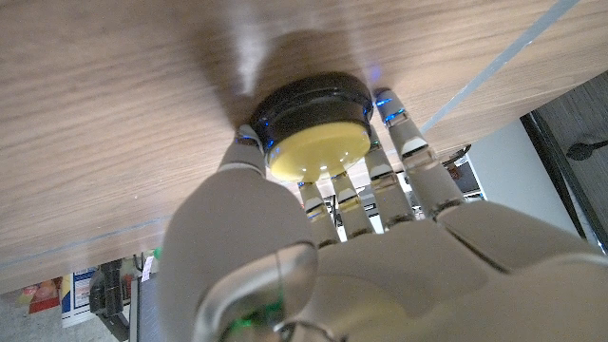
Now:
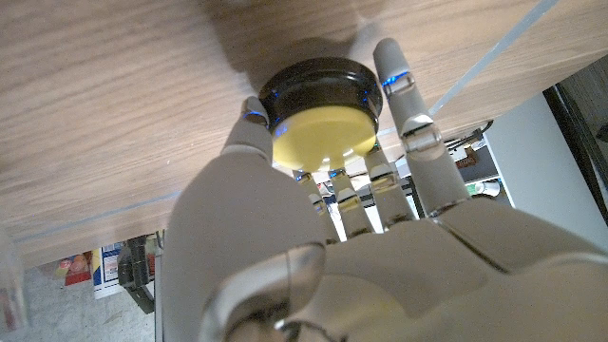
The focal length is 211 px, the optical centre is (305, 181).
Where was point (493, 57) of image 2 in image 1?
[463, 97]
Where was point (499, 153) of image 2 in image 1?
[479, 169]
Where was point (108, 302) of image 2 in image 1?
[78, 329]
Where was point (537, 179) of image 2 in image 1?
[516, 194]
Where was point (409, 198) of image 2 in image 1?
hidden
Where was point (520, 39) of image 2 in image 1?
[486, 82]
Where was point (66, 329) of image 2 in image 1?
out of view
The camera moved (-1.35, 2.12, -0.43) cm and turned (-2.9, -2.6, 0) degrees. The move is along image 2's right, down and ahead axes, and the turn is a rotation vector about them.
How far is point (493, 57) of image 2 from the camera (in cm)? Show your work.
Same point in image 1: (463, 97)
Lens distortion: small, but non-square pixels can throw off triangulation
Depth by eye ≈ 19.5 cm
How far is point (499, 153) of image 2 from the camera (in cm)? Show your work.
Same point in image 1: (479, 169)
Lens distortion: small
Corrected for the turn = (479, 169) rotated by (2.9, 2.6, 0) degrees = (497, 158)
Disparity in y = 158 − 153 = 5 px, too small to triangulate
Depth by eye ≈ 126.8 cm
